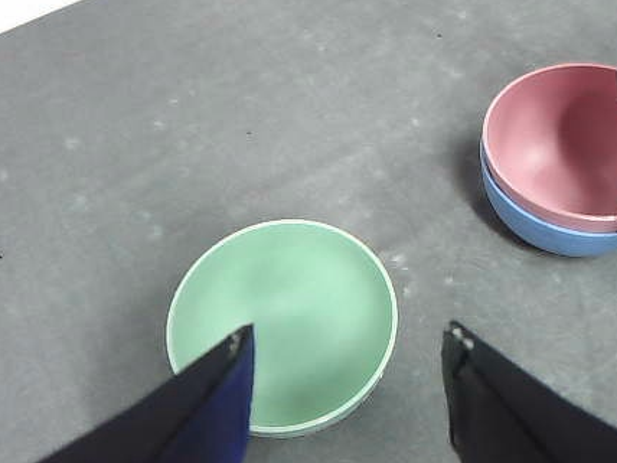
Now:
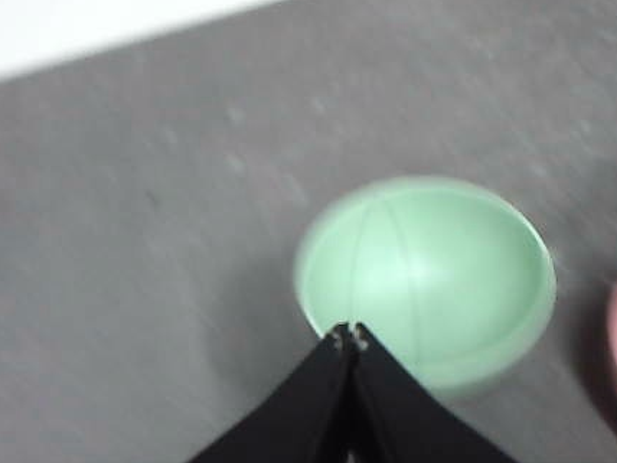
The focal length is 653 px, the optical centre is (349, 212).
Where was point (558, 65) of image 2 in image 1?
[386, 57]
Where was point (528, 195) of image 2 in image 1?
[371, 200]
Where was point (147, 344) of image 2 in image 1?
[24, 414]
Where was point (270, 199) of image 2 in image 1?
[124, 236]
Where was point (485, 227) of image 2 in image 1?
[335, 254]
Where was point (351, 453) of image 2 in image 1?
on the gripper
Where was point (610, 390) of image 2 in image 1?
hidden
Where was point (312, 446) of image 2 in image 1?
on the gripper
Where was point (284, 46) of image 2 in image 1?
[110, 54]
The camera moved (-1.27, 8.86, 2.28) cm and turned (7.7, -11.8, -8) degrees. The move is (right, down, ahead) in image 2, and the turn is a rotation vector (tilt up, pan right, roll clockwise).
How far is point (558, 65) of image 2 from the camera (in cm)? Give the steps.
In image 1: (386, 57)
Lens distortion: small
With the camera's turn undone = (386, 57) rotated by (-7.7, 11.8, 8) degrees = (538, 160)
Disparity in y = 160 - 65 = 95 px
Pixels from centre = 160 - 212 = -52 px
Depth = (focal length * move down - pixels from centre * move ahead) / disparity = (653 * 8.86 - (-52) * 2.28) / 95 = (5785.58 - (-118.56)) / 95 = 5904.14 / 95 = 62.1 cm
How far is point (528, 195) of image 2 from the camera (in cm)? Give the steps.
In image 1: (371, 200)
Lens distortion: small
With the camera's turn undone = (371, 200) rotated by (-7.7, 11.8, 8) degrees = (504, 302)
Disparity in y = 302 - 195 = 107 px
Pixels from centre = 302 - 212 = 90 px
Depth = (focal length * move down - pixels from centre * move ahead) / disparity = (653 * 8.86 - 90 * 2.28) / 107 = (5785.58 - 205.2) / 107 = 5580.38 / 107 = 52.2 cm
